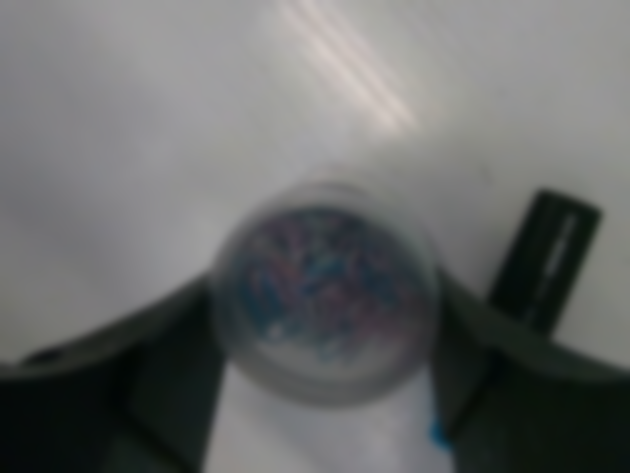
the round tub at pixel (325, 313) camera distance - 14.0 centimeters.
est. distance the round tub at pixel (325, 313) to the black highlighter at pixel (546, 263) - 8.1 centimeters.
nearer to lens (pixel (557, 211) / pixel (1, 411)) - Pixel (1, 411).
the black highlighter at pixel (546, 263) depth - 15.7 centimeters.
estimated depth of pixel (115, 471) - 7.8 centimeters.
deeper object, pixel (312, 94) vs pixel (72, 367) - Pixel (312, 94).
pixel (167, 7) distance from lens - 17.8 centimeters.
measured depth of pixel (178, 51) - 18.0 centimeters.
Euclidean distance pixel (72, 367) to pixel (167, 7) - 15.5 centimeters.
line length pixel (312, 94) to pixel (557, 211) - 9.9 centimeters.
